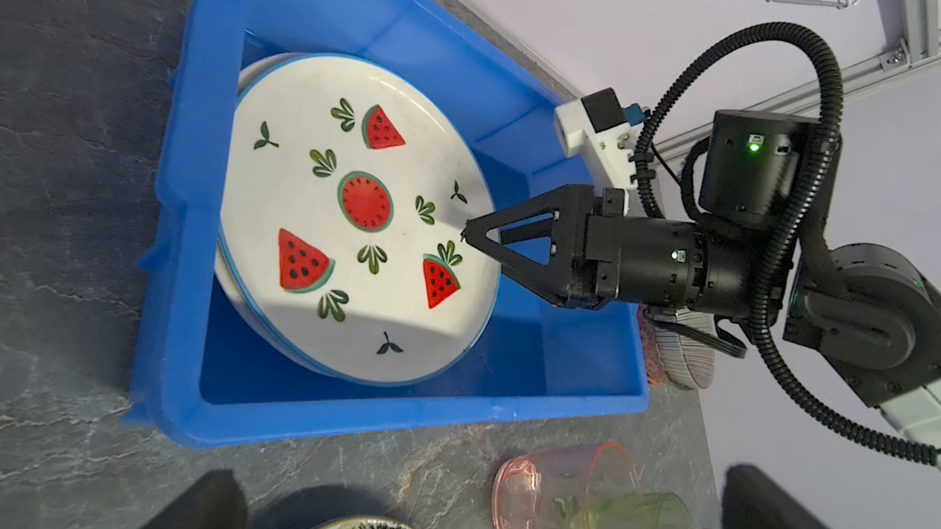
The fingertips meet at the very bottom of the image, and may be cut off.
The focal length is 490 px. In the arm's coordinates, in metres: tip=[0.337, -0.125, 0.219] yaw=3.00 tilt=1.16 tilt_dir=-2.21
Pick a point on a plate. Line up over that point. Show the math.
Plate: pixel (356, 185)
Going straight down, the gripper lands at: (128, 495)
Error right in the image ≈ 0.072 m
Error up in the image ≈ 0.164 m
Image right, in the arm's axes = (cos(yaw), sin(yaw)) = (cos(3.00), sin(3.00)) = (-0.990, 0.141)
Image up, in the arm's axes = (-sin(yaw), cos(yaw)) = (-0.141, -0.990)
Move = error right · image right + error up · image up = 0.072 · (-0.990, 0.141) + 0.164 · (-0.141, -0.990) = (-0.094, -0.152) m
Goal = tip + move = (0.337, -0.125) + (-0.094, -0.152) = (0.243, -0.277) m
Distance to move = √((-0.094)² + (-0.152)²) = 0.179 m
Lined up before moving (within 0.02 m)? 0.179 ≥ 0.02, so no
